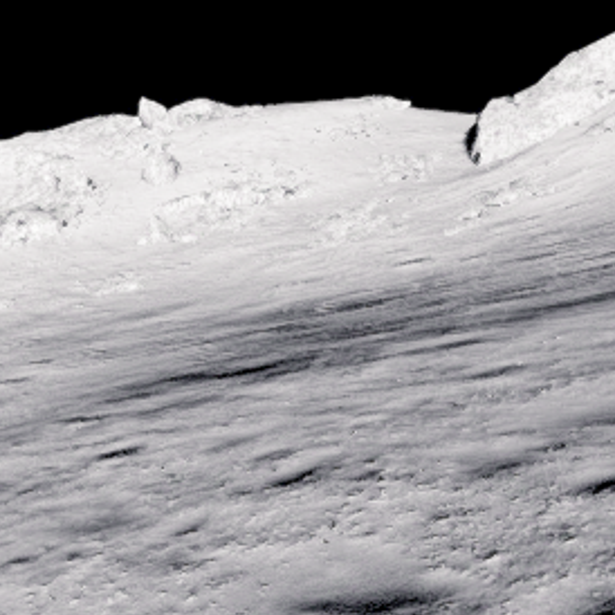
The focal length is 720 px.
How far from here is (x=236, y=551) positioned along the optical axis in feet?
20.9

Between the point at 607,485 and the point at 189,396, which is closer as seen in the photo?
the point at 607,485

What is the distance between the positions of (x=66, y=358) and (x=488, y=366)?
17045mm

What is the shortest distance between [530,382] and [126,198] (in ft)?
157

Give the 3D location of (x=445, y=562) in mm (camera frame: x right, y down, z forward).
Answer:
(1033, 1943, 5381)

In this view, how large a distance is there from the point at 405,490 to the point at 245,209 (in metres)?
43.7

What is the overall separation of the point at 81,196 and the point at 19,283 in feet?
45.8

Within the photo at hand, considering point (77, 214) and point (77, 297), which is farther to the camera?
point (77, 214)

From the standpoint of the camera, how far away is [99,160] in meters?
61.9

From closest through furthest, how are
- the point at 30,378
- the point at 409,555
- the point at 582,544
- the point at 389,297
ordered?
1. the point at 582,544
2. the point at 409,555
3. the point at 30,378
4. the point at 389,297

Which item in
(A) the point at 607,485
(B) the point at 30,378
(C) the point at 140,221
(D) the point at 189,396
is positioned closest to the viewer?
(A) the point at 607,485

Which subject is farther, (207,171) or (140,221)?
(207,171)

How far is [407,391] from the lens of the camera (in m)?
11.0

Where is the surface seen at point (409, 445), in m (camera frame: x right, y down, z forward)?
(1.14, 1.61, 8.28)

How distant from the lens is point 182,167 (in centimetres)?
5815

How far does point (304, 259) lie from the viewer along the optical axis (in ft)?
128

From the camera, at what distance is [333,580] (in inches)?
214

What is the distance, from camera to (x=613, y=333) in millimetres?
12210

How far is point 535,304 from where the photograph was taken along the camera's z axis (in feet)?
58.2

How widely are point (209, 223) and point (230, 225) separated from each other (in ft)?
5.14

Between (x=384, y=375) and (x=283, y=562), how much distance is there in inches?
264

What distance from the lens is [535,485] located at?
642 centimetres

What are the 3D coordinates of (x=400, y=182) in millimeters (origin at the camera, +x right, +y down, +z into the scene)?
(5683, -7675, 49391)
